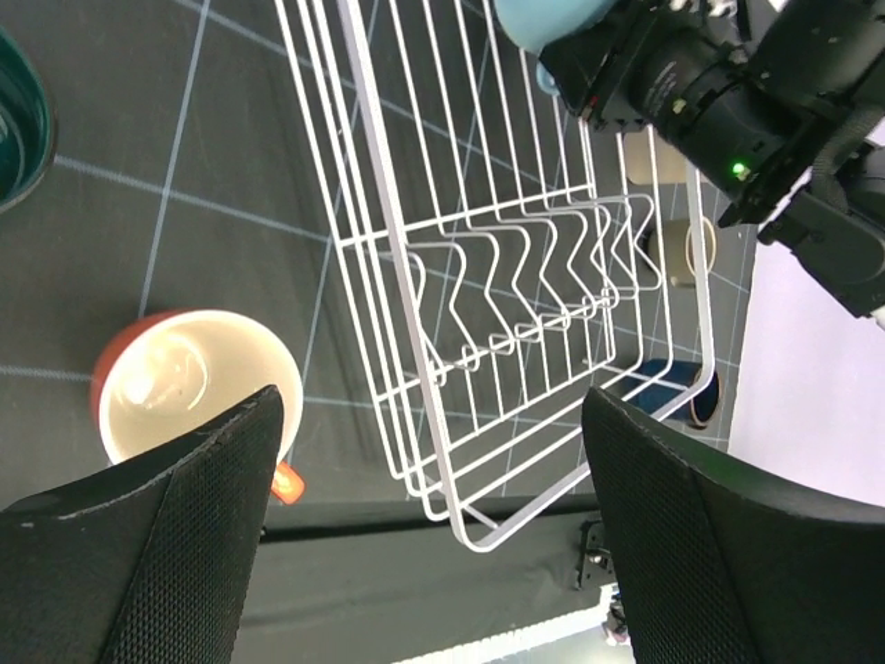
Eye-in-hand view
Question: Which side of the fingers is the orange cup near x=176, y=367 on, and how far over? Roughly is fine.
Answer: Left by 15 centimetres.

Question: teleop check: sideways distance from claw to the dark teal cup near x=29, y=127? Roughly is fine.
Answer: Left by 18 centimetres.

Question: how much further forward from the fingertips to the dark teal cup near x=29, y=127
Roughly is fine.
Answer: Approx. 14 centimetres.

